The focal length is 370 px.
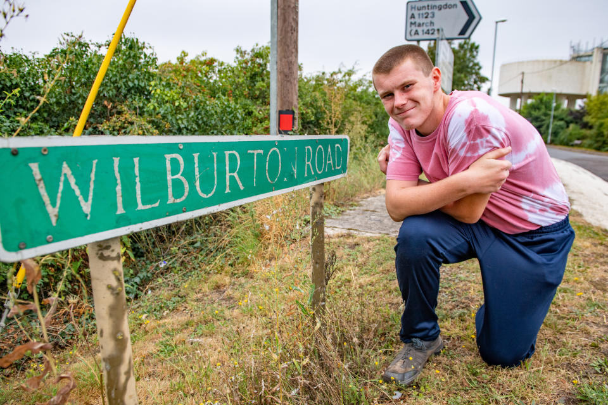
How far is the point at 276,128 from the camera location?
4.40 metres

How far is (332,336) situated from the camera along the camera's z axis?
1.86 metres

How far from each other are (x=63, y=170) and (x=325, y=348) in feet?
4.25

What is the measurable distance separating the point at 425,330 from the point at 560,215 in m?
0.91

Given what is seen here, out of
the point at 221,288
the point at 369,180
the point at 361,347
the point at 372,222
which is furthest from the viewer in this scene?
the point at 369,180

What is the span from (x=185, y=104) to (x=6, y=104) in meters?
1.82

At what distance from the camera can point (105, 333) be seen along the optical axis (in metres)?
0.89

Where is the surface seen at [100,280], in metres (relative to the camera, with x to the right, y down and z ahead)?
(-0.48, 0.18, 0.87)

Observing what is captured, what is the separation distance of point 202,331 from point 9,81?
128 inches

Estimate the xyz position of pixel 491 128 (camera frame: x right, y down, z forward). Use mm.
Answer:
(839, -330, 1668)

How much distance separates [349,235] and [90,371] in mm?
2763

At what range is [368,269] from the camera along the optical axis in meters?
3.15

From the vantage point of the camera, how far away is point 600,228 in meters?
4.37

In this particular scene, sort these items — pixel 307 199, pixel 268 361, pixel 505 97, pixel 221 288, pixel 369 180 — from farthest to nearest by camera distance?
pixel 505 97, pixel 369 180, pixel 221 288, pixel 307 199, pixel 268 361

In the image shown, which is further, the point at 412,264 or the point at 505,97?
the point at 505,97

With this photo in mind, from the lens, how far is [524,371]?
1.85 metres

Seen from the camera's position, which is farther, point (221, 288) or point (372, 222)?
point (372, 222)

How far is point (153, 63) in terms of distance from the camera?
199 inches

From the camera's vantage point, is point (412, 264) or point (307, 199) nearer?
point (412, 264)

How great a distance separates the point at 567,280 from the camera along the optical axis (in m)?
2.88

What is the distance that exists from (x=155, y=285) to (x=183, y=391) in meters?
2.02

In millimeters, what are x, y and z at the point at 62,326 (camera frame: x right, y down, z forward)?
(-1950, 999, 3012)

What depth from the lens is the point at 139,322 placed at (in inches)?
114
